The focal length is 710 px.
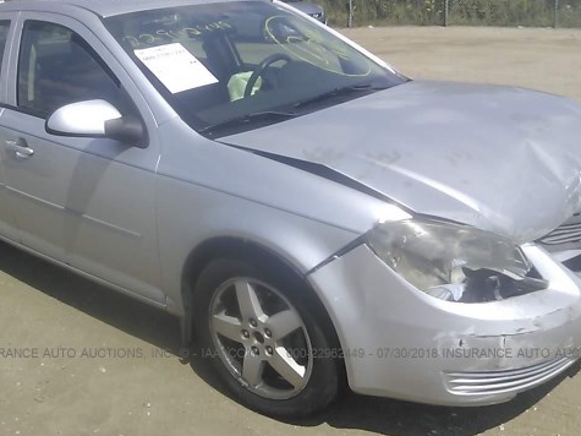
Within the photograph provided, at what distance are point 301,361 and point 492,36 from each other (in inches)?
640

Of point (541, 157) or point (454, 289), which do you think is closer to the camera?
point (454, 289)

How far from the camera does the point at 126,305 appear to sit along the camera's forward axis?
4089 millimetres

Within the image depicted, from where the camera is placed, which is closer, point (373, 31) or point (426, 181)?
point (426, 181)

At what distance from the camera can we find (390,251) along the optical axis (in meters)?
2.43

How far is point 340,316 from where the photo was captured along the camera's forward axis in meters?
2.53

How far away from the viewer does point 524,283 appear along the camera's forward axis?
2.47 metres

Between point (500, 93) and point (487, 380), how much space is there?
166cm

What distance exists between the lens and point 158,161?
3.01m

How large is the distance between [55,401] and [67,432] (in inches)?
10.7

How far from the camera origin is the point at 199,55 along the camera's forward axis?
11.3 ft

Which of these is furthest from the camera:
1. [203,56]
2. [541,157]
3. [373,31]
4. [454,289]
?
[373,31]

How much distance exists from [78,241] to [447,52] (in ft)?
40.9

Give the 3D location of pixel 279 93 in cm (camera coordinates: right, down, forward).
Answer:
(-5, -60, 344)

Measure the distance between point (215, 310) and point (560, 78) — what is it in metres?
8.67

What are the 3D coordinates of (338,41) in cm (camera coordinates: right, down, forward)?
(28, -103, 417)

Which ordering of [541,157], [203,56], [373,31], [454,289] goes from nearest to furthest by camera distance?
[454,289] < [541,157] < [203,56] < [373,31]

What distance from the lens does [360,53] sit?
4.16m

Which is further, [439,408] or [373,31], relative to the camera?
[373,31]

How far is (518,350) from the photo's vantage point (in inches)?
95.9

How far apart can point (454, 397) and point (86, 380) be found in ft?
5.78

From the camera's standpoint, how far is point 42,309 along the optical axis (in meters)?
4.08

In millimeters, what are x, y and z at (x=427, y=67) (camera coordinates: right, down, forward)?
(2321, -2541, 12112)
